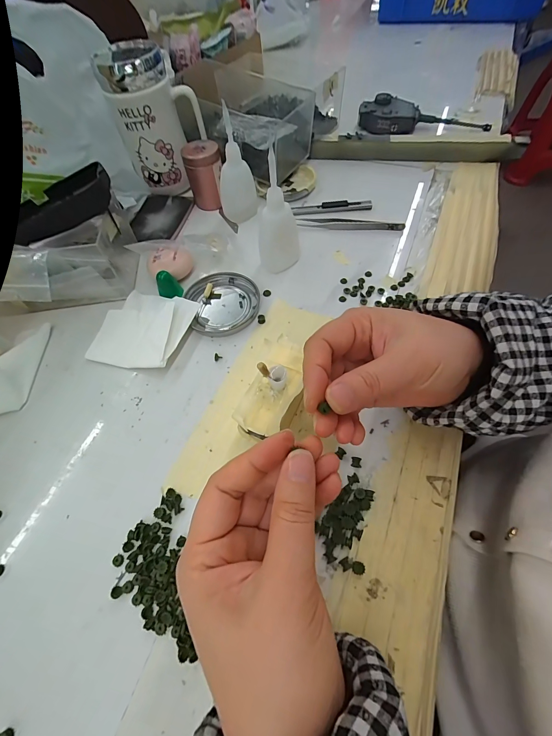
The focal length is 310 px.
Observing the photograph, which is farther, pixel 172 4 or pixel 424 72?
pixel 424 72

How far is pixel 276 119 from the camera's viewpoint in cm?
42.0

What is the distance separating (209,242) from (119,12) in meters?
0.293

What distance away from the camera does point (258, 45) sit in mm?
512

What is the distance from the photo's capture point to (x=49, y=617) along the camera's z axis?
0.200 meters

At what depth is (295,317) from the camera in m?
0.308

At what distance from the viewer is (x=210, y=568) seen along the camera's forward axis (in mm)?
137

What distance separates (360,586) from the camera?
0.196 meters

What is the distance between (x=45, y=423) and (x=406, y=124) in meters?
0.599

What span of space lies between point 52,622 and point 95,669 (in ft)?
0.133

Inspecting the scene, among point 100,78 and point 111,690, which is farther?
point 100,78

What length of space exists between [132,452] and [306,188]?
14.74 inches

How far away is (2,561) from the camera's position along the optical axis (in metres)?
0.216

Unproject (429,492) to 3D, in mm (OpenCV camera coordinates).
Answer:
(109, 88, 220)

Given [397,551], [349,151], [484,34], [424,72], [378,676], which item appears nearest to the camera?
[378,676]

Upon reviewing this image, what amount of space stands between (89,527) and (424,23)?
1.141 meters

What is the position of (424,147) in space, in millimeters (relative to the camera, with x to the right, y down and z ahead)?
(196, -291, 408)

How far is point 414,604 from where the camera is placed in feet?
0.622

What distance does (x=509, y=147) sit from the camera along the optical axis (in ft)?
1.290

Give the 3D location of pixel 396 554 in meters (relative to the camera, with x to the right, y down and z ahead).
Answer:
(0.079, 0.122, 0.203)

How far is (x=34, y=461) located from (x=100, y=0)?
0.490 m

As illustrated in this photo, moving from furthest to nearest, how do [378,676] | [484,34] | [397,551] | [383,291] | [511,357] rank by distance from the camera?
[484,34]
[383,291]
[397,551]
[511,357]
[378,676]

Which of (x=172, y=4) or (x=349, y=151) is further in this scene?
(x=172, y=4)
